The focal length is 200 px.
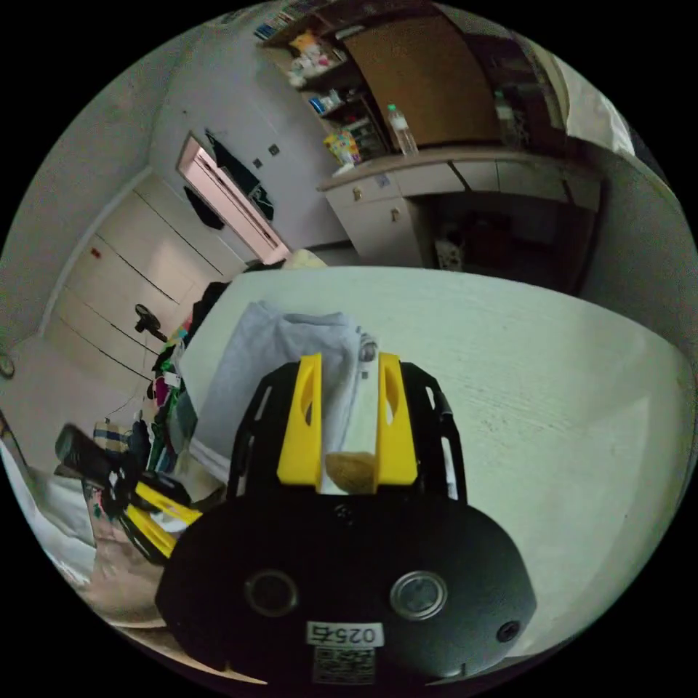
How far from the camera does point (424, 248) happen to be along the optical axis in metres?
1.13

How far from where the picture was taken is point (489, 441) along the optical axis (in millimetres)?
159

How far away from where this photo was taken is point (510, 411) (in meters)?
0.16

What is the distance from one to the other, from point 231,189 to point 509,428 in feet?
11.52

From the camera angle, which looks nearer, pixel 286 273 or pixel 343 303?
pixel 343 303

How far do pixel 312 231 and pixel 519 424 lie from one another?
2.44m

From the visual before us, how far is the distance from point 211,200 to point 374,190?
2717 mm

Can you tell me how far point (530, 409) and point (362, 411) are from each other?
0.18m

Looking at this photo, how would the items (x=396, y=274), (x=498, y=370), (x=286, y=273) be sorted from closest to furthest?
(x=498, y=370)
(x=396, y=274)
(x=286, y=273)

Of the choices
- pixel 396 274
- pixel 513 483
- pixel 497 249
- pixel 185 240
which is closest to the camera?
pixel 513 483

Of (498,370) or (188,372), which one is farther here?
(188,372)

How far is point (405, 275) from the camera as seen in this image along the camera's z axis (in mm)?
303

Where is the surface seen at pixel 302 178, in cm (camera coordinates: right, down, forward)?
(-44.1, -161.0, 139.7)

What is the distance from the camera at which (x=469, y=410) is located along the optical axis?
0.595 ft

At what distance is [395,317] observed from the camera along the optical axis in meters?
0.28

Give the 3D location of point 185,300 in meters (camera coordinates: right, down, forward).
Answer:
(-2.705, -0.920, 2.611)

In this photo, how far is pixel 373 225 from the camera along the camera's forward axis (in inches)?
42.14

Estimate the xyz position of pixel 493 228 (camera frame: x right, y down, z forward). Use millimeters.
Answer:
(949, -855, 1002)

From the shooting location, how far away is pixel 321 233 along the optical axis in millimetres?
1993

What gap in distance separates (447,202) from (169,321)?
393.7cm

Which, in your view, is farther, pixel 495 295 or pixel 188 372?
pixel 188 372

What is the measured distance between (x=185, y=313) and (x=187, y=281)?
526mm

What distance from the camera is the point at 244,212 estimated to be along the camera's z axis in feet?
7.69
